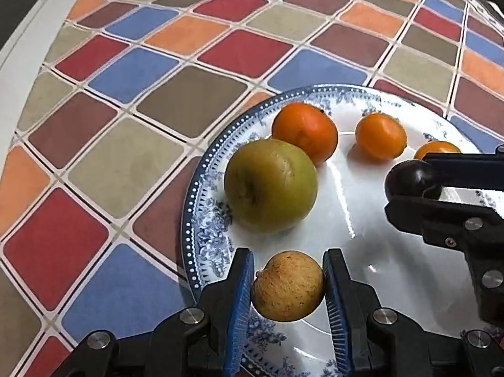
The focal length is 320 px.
required jaw opening for the small rough yellow fruit at [289, 286]:
0.027 m
straight-line distance the small rough yellow fruit at [289, 286] to the blue-and-white plate at [209, 240]:
0.074 m
3D distance between the green apple at [269, 185] and the dark purple round fruit at [408, 180]:
0.066 m
distant one of the small rough yellow fruit at [289, 286], the dark purple round fruit at [408, 180]:
the dark purple round fruit
depth reading for the blue-and-white plate:
0.160 m
estimated depth of the green apple:
0.145 m
